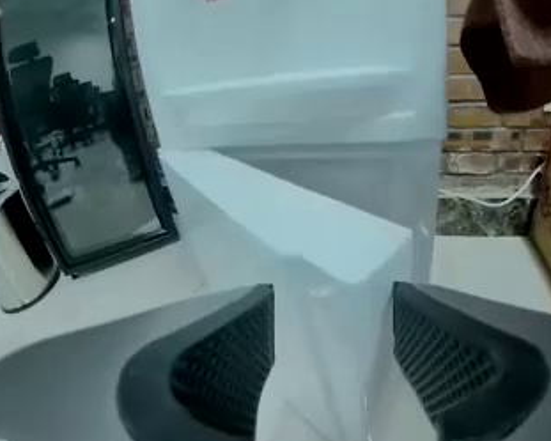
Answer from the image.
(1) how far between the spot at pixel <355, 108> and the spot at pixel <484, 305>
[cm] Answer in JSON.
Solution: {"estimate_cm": 15.8}
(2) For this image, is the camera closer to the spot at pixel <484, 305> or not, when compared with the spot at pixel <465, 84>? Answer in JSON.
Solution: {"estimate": true}
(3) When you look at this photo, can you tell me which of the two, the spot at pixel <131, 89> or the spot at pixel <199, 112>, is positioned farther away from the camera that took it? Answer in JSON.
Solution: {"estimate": "spot at pixel <131, 89>"}
